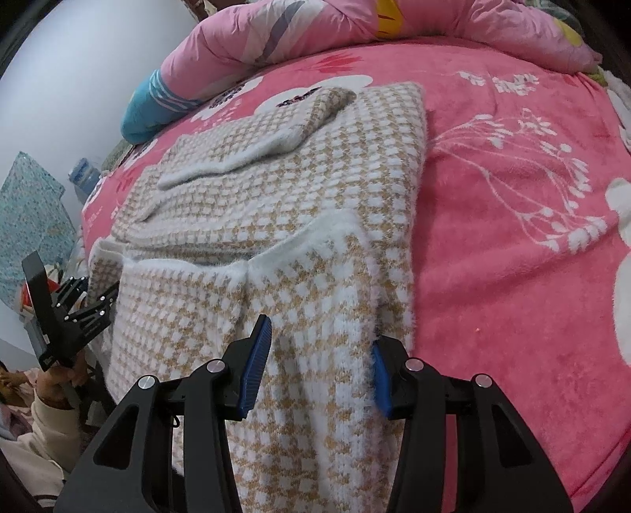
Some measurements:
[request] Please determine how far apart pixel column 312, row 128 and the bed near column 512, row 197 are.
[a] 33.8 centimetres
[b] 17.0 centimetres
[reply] [b]
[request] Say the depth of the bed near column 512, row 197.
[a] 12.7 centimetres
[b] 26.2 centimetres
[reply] [a]
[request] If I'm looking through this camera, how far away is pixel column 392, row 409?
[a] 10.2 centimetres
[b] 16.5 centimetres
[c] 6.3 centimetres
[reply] [c]
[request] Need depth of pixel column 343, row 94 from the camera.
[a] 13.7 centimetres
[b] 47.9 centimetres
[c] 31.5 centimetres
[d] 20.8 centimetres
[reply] [d]
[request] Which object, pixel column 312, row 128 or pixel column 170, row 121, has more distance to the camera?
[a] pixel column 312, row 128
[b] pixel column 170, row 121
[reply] [b]
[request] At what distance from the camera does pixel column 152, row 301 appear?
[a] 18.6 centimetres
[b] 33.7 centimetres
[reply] [a]
